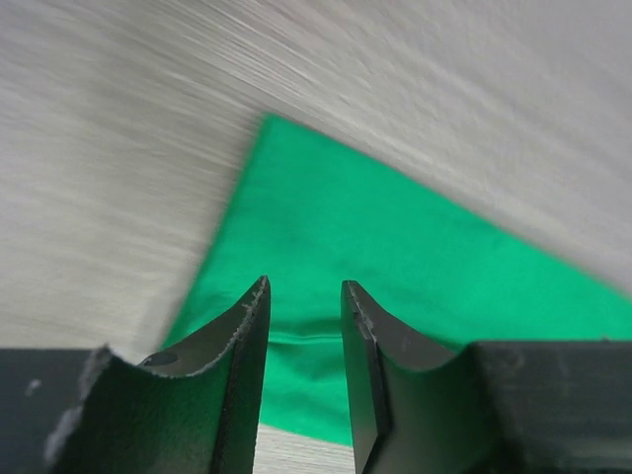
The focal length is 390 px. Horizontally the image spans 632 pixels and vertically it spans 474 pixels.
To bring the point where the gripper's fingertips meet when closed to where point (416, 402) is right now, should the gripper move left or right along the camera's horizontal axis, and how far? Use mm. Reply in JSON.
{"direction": "right", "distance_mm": 17}

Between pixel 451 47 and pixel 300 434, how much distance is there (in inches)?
10.58

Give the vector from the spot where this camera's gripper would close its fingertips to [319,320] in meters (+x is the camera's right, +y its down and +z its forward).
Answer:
(0.005, 0.034, 0.100)

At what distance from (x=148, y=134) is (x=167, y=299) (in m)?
0.091

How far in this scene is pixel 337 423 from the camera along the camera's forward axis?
274mm

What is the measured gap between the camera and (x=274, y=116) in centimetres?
21.1

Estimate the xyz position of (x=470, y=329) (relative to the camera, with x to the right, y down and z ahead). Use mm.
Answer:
(112, 66, 283)

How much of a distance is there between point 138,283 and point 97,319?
30mm

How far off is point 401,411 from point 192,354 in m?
0.044

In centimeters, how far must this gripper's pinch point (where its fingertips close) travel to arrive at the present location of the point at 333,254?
9.3

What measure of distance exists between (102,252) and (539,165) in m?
0.281

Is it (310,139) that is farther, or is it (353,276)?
(353,276)

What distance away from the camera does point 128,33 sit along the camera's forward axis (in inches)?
7.20

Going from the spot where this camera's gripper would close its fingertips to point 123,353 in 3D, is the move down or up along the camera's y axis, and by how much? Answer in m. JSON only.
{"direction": "down", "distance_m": 0.047}

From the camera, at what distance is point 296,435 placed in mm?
269

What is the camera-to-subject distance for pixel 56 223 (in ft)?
0.641

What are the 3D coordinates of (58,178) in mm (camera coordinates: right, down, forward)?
(-128, -30, 190)

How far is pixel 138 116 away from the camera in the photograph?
0.193m

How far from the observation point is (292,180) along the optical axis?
0.222 metres

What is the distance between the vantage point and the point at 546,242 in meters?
0.285

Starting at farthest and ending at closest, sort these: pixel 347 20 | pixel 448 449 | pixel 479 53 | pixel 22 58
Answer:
pixel 479 53 → pixel 347 20 → pixel 22 58 → pixel 448 449

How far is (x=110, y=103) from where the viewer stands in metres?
0.188

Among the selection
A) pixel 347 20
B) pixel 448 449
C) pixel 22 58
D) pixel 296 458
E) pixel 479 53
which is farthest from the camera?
pixel 296 458

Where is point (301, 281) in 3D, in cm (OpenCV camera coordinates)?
(-0.9, 2.6, 24.0)

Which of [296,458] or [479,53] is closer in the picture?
[479,53]

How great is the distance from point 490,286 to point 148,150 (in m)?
0.239

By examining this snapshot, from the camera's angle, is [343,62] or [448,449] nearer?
[448,449]
